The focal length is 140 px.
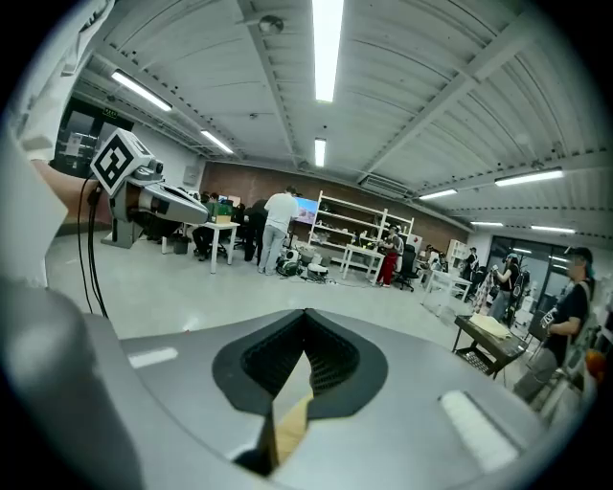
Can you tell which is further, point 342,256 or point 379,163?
point 342,256

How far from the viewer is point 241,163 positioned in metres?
4.487

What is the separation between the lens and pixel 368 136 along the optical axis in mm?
2225

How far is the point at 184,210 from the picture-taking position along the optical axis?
16.2cm

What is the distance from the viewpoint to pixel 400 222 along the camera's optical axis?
4.195 m

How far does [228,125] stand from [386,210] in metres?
4.725

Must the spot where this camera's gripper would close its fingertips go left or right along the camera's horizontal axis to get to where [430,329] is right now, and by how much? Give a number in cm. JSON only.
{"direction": "right", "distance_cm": 190.4}

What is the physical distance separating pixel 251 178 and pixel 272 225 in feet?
10.807

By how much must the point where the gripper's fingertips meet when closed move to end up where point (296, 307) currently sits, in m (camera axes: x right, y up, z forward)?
(-0.128, -0.840, 1.688)

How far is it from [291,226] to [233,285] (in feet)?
9.684

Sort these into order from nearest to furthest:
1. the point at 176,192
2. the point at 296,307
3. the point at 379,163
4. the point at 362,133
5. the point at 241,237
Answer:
the point at 176,192, the point at 296,307, the point at 362,133, the point at 379,163, the point at 241,237

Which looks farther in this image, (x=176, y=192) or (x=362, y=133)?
(x=362, y=133)

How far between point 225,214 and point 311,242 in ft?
9.275

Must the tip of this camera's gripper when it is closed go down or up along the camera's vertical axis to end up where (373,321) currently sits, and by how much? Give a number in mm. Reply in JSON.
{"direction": "down", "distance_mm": 1083}

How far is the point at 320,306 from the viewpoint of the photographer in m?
1.923

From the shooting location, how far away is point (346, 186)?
4478 millimetres

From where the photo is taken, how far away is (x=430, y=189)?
3214 mm

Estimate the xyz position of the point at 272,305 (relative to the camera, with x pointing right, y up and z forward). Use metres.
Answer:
(-0.431, -0.836, 1.711)

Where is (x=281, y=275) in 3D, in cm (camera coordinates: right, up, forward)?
(-48.4, -67.5, 268.0)

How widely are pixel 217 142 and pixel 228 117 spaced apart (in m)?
0.712

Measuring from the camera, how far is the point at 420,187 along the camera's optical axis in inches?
136.02

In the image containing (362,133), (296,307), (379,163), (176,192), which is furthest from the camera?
(379,163)

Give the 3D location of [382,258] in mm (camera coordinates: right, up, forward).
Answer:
(1740, -444, 3096)

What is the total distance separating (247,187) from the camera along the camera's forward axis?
468.1 cm

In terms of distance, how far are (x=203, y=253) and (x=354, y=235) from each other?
3.363 meters

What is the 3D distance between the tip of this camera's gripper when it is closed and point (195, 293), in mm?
2002

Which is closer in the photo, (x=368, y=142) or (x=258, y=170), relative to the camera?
(x=368, y=142)
